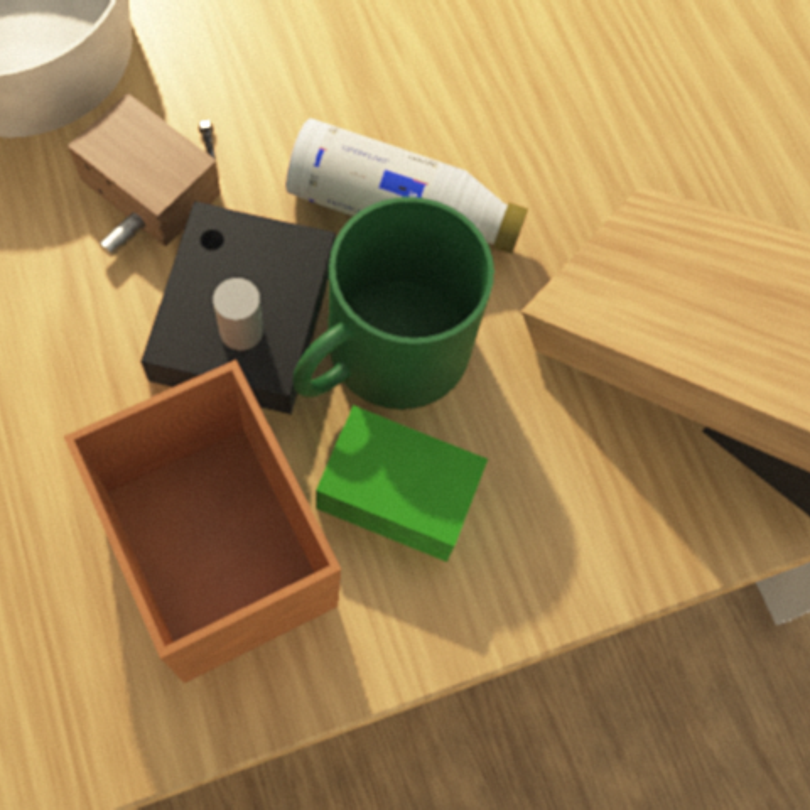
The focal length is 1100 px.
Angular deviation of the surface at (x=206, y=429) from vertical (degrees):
0
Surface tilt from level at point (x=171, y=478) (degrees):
0
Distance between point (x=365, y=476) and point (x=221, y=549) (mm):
94
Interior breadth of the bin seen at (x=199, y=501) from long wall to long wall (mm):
86
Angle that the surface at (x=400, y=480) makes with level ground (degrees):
0
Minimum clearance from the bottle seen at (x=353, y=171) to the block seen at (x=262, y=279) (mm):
22
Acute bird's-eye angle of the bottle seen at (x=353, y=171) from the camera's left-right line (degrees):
20
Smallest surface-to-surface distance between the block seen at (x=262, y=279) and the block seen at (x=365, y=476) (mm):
36
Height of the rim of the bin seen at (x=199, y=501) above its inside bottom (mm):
93
